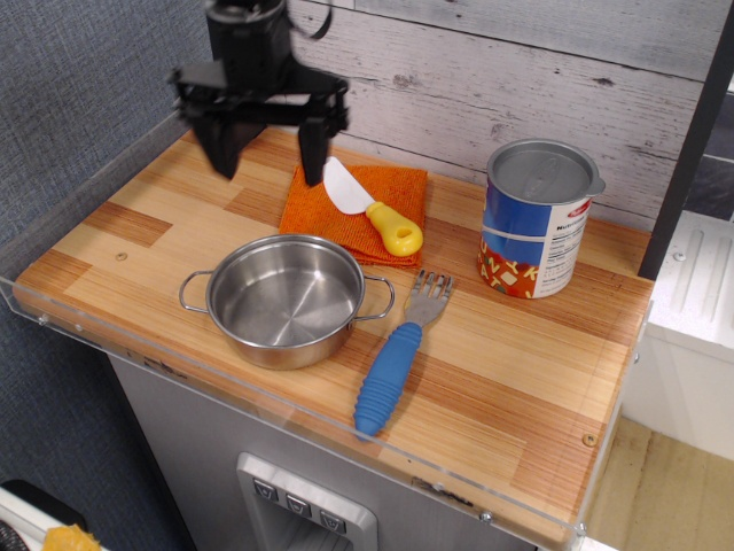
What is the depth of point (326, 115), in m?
0.39
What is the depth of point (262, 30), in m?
0.35
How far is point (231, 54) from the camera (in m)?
0.36
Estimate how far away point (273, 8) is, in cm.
34.7
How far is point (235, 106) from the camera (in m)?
0.40
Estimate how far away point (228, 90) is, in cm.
38.1
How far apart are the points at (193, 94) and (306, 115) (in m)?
0.07
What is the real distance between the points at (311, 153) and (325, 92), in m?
0.04
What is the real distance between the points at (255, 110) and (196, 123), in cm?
3.4
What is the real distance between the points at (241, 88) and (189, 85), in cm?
3.1
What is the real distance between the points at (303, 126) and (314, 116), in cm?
0.9
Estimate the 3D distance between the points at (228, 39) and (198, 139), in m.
0.07
